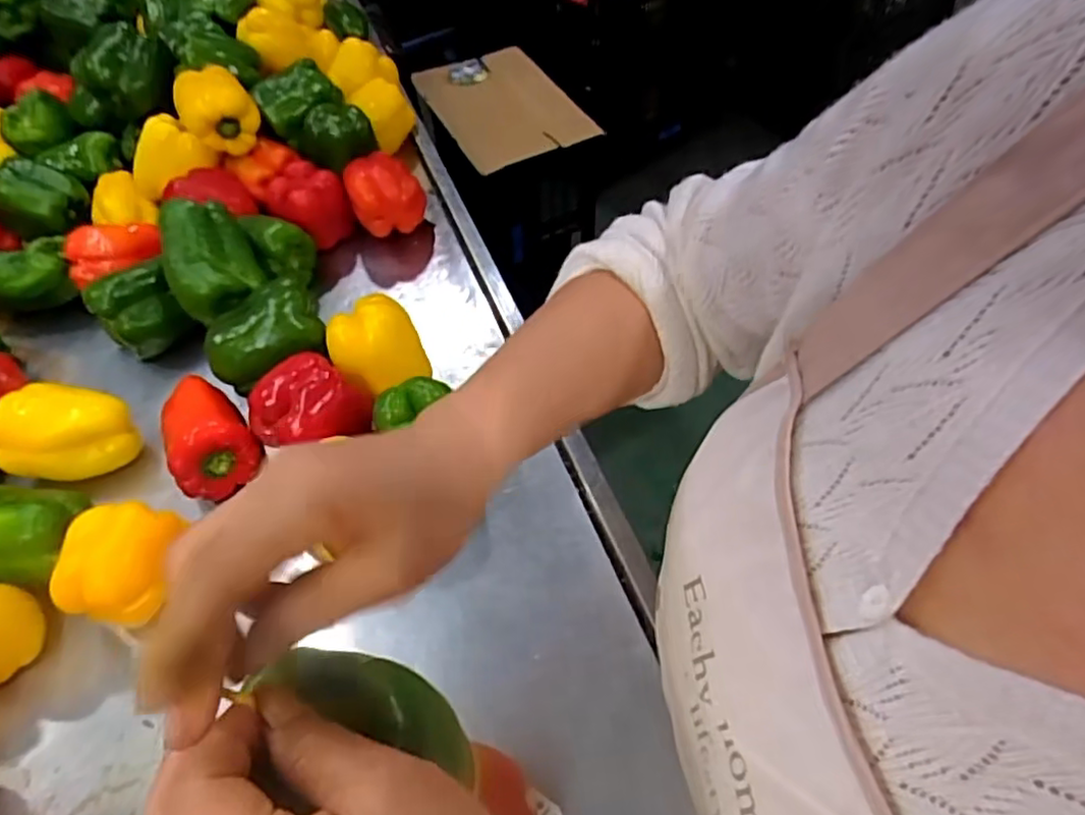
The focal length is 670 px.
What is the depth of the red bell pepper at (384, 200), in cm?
81.4
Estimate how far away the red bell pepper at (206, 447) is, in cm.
63.1
